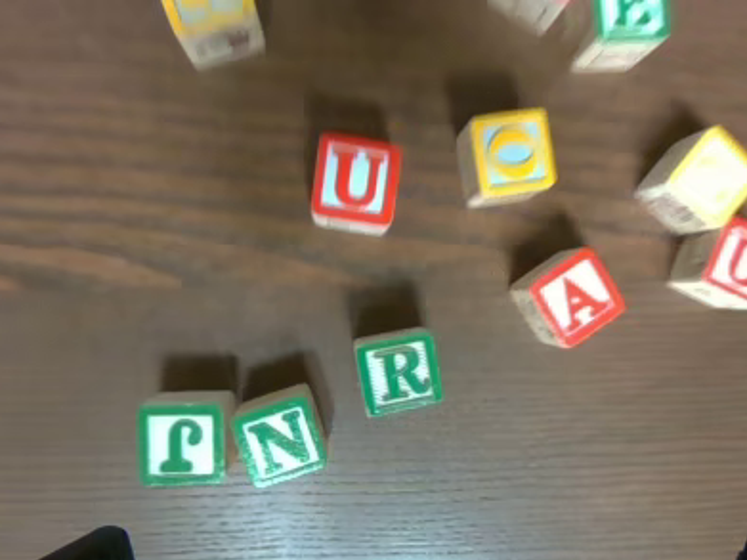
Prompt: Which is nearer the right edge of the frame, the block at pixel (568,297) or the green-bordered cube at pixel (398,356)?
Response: The block

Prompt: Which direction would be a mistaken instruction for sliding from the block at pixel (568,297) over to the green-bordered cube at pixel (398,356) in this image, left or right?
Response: Right

